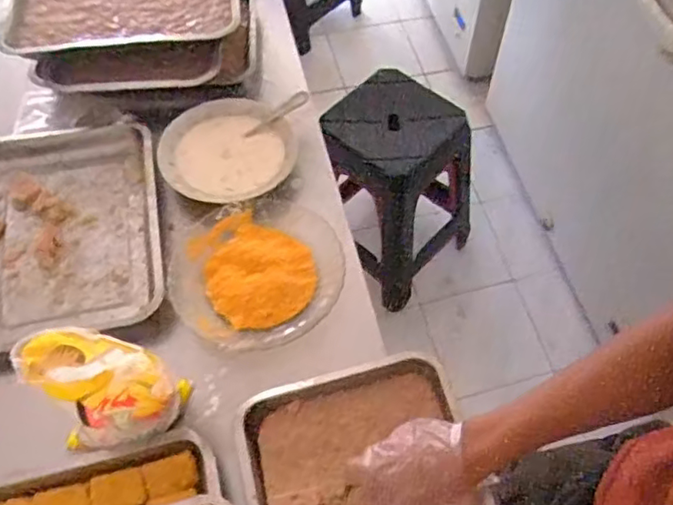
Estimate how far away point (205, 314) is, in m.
0.753
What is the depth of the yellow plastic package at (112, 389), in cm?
60.3
